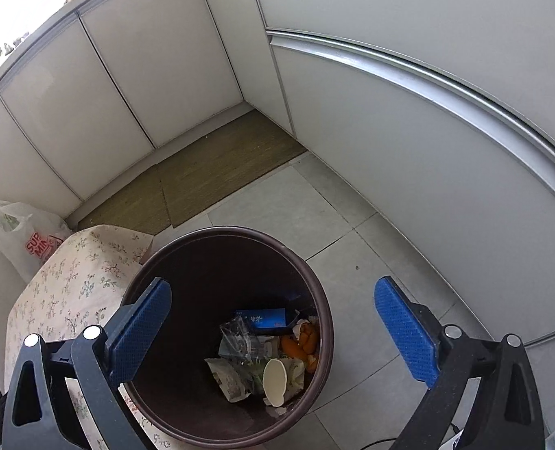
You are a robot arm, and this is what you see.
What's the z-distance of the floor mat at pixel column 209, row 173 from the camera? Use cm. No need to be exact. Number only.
83
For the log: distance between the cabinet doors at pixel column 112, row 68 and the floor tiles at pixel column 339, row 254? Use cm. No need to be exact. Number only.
90
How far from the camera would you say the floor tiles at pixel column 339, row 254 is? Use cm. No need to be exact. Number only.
56
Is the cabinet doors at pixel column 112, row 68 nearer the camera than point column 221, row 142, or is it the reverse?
cabinet doors at pixel column 112, row 68
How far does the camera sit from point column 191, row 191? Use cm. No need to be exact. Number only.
80
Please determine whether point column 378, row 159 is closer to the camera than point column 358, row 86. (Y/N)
N
